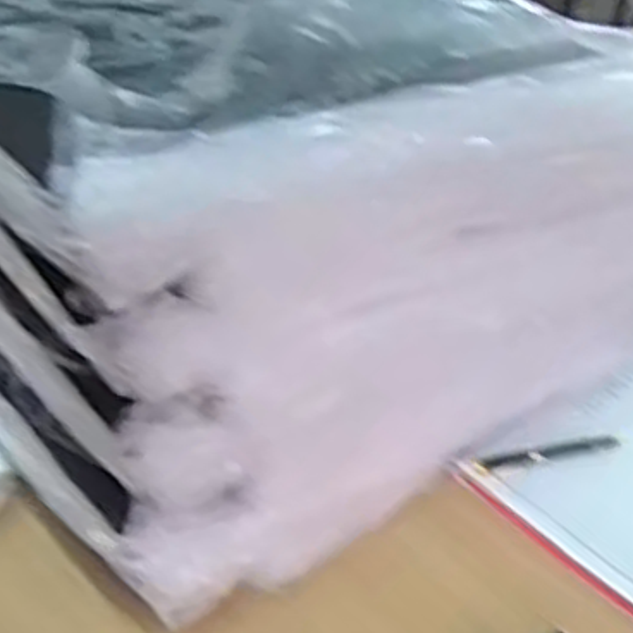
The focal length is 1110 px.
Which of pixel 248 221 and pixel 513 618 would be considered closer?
pixel 248 221

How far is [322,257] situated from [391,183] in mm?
70

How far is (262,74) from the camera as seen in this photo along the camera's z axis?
2.577 feet

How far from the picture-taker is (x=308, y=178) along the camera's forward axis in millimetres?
708

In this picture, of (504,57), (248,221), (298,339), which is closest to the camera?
(248,221)

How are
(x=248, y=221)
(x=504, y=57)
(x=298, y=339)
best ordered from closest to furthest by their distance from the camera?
(x=248, y=221), (x=298, y=339), (x=504, y=57)

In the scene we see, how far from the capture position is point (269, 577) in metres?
0.836

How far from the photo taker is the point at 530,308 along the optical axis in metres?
0.888

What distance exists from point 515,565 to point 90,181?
424mm

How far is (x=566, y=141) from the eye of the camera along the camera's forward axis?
2.793 feet

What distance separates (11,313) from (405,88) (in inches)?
13.22

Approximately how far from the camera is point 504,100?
817mm

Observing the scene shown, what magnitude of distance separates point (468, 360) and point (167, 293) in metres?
0.285

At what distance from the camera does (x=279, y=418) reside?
0.781 metres

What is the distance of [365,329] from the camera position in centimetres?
79.5

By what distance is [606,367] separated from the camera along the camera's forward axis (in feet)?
3.604

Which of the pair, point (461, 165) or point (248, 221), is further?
point (461, 165)

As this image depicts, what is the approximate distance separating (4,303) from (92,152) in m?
0.221

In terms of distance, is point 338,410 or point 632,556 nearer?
point 338,410

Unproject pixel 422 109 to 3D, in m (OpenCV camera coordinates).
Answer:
(0.074, -0.146, 0.774)

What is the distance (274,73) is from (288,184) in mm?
124

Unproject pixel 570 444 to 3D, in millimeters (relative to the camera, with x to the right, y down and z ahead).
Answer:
(236, 119, 1025)

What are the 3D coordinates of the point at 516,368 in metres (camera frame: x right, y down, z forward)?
(0.169, 0.044, 0.928)
